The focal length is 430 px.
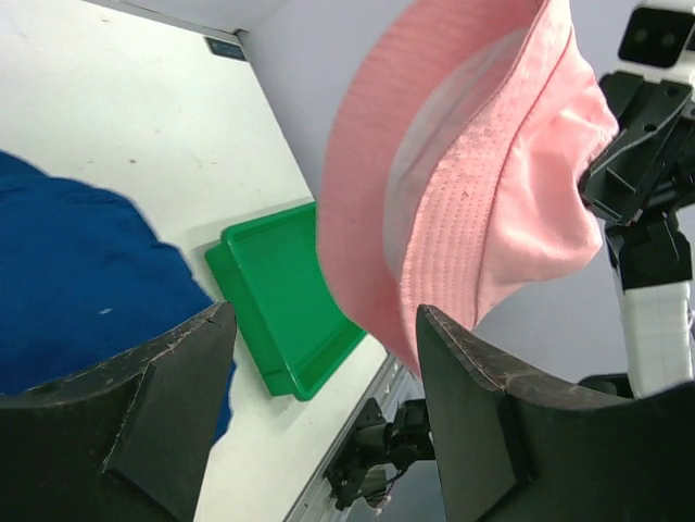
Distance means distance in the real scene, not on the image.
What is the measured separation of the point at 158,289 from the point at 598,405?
0.179m

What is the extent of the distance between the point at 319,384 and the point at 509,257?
407mm

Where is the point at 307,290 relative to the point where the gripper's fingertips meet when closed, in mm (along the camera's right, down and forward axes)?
(-49, 27, 589)

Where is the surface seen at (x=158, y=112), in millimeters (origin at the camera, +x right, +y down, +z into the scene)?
(-251, -211, 586)

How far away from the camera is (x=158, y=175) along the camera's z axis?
55.0 centimetres

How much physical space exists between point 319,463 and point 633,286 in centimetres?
46.7

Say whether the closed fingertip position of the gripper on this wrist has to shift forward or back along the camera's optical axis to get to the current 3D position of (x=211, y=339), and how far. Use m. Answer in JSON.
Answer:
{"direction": "back", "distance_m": 0.026}

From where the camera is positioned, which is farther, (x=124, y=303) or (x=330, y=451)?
(x=330, y=451)

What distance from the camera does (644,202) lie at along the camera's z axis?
1.039 ft

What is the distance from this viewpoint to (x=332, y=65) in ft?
2.761

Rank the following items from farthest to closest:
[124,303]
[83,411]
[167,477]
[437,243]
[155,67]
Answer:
1. [155,67]
2. [437,243]
3. [124,303]
4. [167,477]
5. [83,411]

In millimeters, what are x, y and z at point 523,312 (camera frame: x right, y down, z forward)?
(356, 91, 818)

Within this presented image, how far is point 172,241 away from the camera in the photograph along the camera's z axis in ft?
1.748

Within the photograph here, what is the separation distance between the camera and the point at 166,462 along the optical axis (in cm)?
9.4

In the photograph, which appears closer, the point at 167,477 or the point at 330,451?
the point at 167,477

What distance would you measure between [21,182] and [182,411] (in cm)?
12.9

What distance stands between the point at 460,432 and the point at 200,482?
2.81 inches

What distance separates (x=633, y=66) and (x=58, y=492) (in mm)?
426

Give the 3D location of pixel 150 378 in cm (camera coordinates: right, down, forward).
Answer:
(-3.8, 2.3, 8.5)

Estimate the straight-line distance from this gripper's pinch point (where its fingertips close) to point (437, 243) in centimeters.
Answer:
10.2

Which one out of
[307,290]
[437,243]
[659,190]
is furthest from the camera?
[307,290]

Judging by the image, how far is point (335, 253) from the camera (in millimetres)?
288

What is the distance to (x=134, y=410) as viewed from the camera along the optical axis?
79 millimetres

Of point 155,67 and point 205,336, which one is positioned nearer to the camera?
point 205,336

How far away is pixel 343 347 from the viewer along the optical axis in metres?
0.698

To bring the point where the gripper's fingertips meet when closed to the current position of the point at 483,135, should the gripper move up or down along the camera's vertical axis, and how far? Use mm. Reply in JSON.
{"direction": "up", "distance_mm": 81}

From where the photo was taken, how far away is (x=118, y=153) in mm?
508
